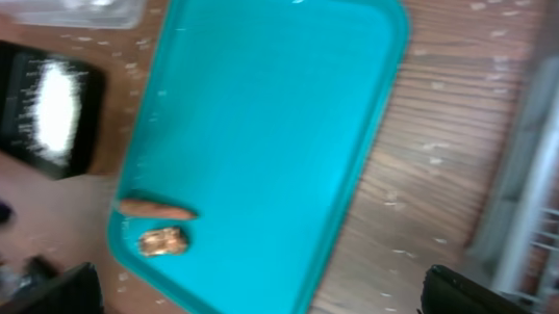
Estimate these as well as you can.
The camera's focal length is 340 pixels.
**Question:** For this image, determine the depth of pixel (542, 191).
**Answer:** It's about 20.8 cm away.

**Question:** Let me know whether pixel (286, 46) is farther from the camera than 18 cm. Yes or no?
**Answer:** Yes

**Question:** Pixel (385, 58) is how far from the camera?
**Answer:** 34.1 cm, roughly.

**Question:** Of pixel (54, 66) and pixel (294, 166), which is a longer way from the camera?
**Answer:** Pixel (54, 66) is farther.

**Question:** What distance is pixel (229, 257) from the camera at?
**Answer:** The depth is 40.4 cm.

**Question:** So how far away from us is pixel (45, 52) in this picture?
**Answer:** Roughly 56.3 cm.

